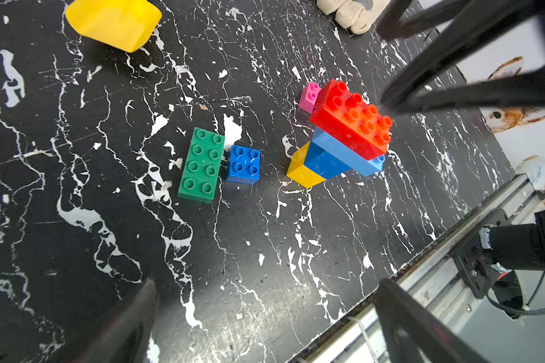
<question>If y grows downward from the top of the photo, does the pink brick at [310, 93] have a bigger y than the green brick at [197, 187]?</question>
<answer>No.</answer>
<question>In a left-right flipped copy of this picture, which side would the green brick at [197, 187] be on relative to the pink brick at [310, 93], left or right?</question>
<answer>Right.</answer>
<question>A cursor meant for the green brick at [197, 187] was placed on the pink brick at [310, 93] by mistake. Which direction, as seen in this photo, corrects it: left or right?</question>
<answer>Left.</answer>
